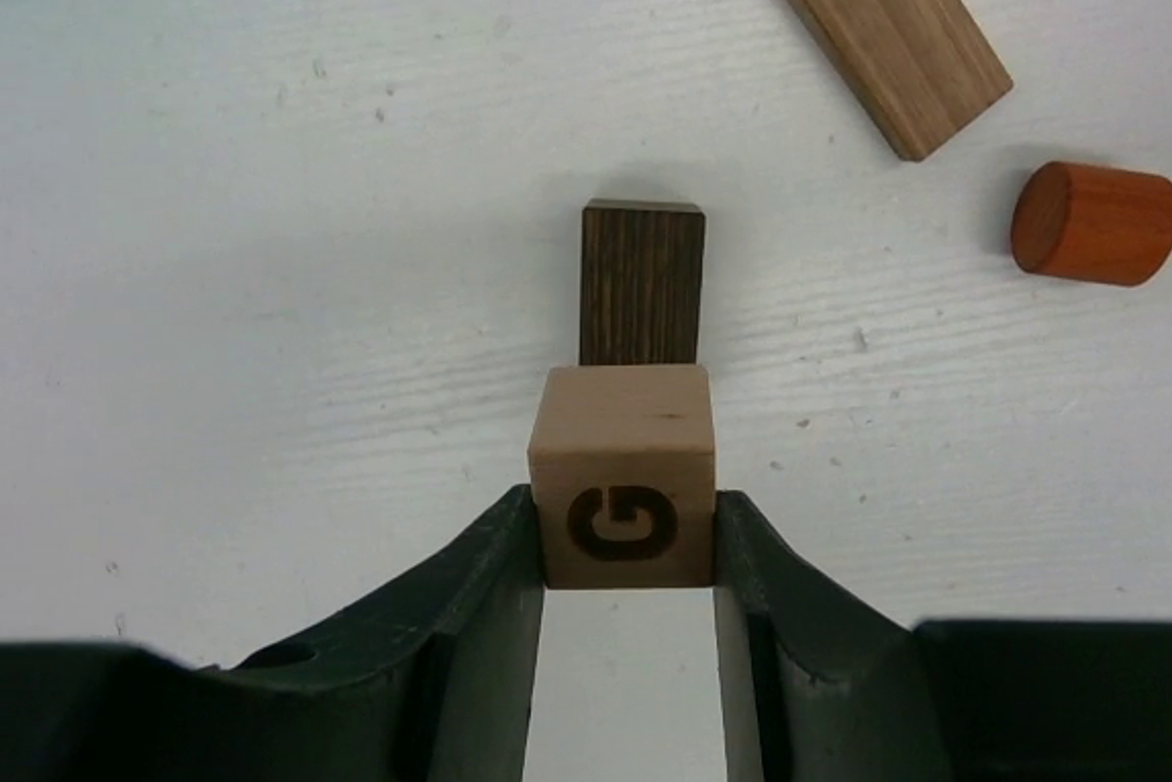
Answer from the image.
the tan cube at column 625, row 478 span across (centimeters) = 3
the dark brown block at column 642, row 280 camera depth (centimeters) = 19
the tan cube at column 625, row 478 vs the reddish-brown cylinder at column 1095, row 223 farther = reddish-brown cylinder
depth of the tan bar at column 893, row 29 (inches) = 8
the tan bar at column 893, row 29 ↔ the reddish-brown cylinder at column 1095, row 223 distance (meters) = 0.07
